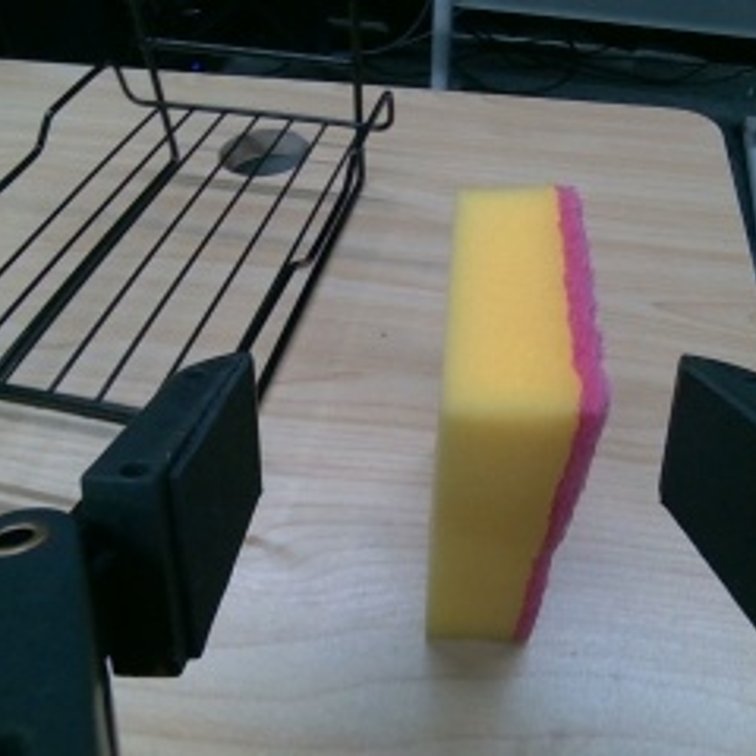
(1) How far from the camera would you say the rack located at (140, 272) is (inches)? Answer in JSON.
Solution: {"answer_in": 12.3}
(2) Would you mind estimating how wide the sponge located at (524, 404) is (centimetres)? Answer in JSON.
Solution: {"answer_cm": 2.8}
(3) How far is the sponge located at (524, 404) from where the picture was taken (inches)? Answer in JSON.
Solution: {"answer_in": 4.7}
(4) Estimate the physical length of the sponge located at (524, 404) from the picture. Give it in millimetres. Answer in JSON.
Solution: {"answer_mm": 121}
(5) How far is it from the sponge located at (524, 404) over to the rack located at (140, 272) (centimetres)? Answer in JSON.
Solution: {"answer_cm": 24.6}
